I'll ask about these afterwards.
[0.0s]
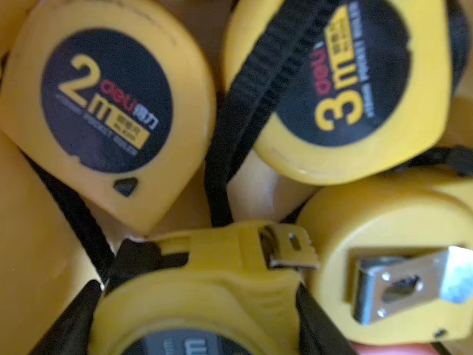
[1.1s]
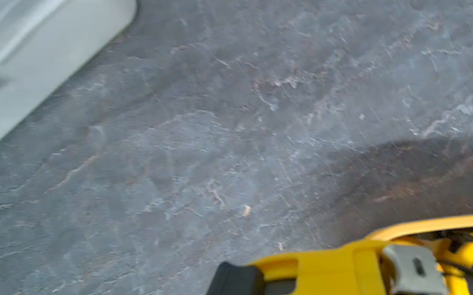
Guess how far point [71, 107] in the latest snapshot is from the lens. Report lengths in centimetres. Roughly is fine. 31cm or so.
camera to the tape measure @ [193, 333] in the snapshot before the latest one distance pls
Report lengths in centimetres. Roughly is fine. The tape measure @ [193, 333] in the snapshot before the latest one sits about 7cm away.
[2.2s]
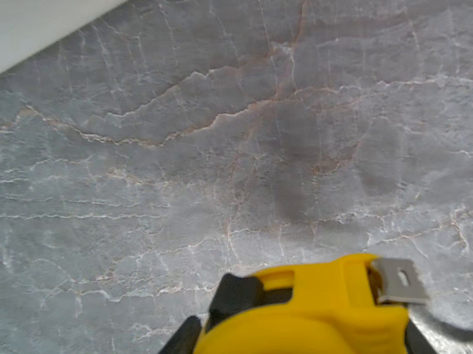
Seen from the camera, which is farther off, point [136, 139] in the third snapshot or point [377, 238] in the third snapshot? point [136, 139] in the third snapshot
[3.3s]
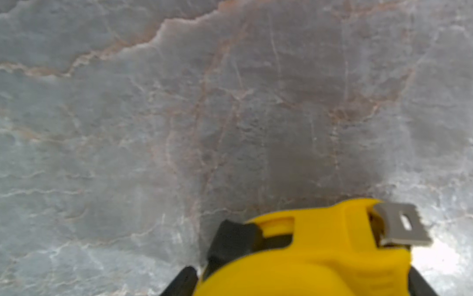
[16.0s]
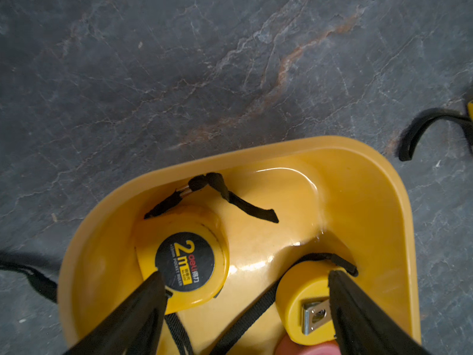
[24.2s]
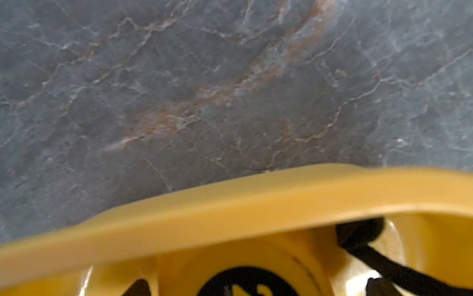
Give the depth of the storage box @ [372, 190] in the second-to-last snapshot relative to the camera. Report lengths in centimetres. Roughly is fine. Depth: 11cm.
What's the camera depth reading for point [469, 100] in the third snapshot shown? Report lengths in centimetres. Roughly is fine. The depth is 11cm.
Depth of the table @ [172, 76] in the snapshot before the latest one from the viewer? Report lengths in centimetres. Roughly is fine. 13cm, roughly.
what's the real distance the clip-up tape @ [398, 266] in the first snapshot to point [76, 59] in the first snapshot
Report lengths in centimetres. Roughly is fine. It comes to 11cm.
